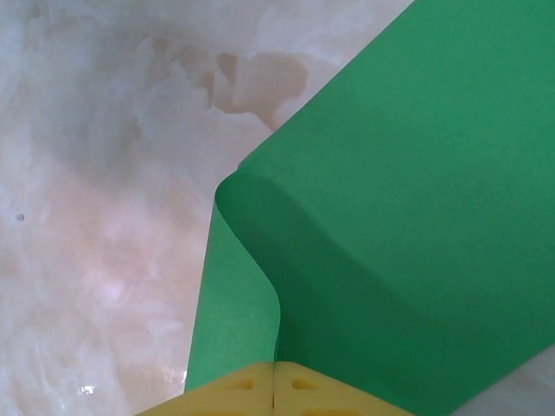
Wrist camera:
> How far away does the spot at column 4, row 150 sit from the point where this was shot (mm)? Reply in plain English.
Relative to the camera, the spot at column 4, row 150 sits at a depth of 204 millimetres.
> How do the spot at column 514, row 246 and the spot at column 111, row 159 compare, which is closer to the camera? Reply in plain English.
Between the spot at column 514, row 246 and the spot at column 111, row 159, the one more in the foreground is the spot at column 514, row 246.
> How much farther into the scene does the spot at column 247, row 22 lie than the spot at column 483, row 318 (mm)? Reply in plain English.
The spot at column 247, row 22 is farther from the camera than the spot at column 483, row 318 by 52 millimetres.
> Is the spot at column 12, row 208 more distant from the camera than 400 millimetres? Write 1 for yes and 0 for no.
0
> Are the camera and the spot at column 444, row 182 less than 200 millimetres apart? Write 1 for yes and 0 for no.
1
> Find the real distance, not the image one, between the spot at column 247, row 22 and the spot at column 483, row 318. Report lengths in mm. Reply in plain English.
Between the spot at column 247, row 22 and the spot at column 483, row 318, the distance is 126 millimetres.
